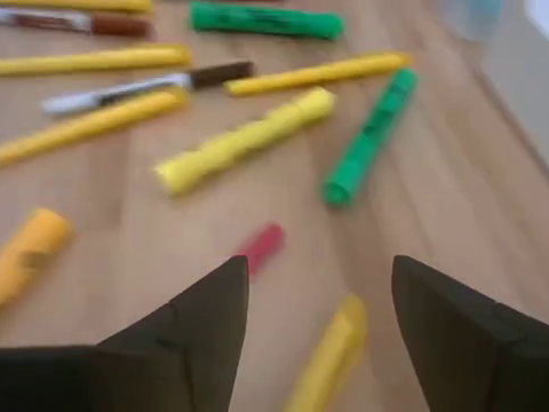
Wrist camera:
Of the point at (221, 184) and the point at (216, 44), the one nearer the lens is the point at (221, 184).
Out of the point at (17, 45) and the point at (302, 211), the one further from the camera is the point at (17, 45).
Along the camera's viewing axis, the point at (329, 54) is 285 mm out.
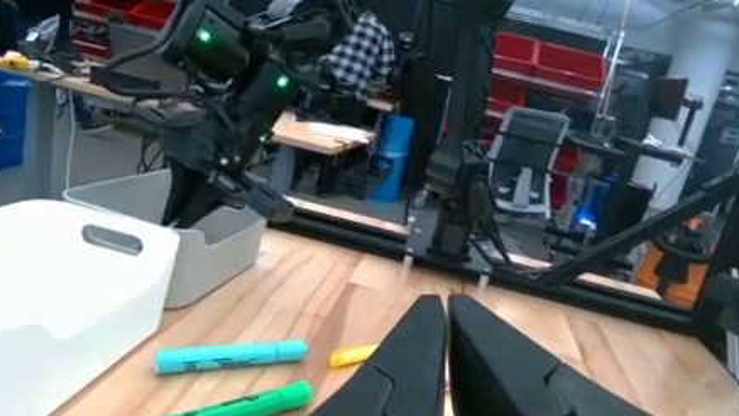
Of the point at (670, 185) and the point at (166, 381), the one nearer the lens is the point at (166, 381).
Out of the point at (279, 51) and the point at (448, 158), the one further from the camera is the point at (448, 158).
Along the camera's viewing axis, the point at (648, 114) is 3719 mm out.
